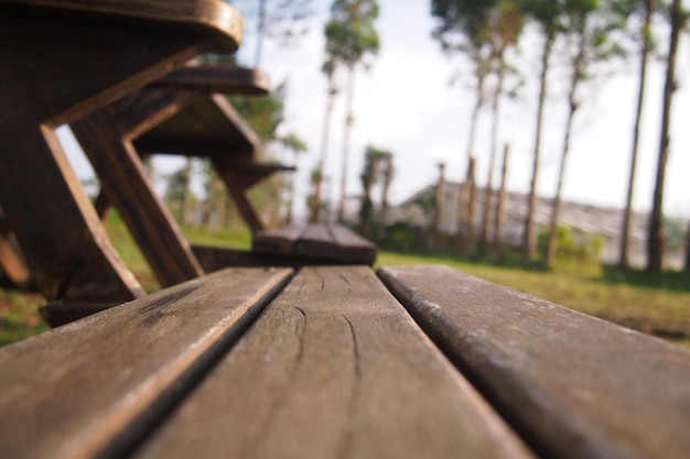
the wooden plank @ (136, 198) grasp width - 0.11 metres
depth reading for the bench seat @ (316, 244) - 1.86 metres
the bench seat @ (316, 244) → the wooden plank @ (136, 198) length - 0.53 metres
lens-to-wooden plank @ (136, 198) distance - 1.83 metres
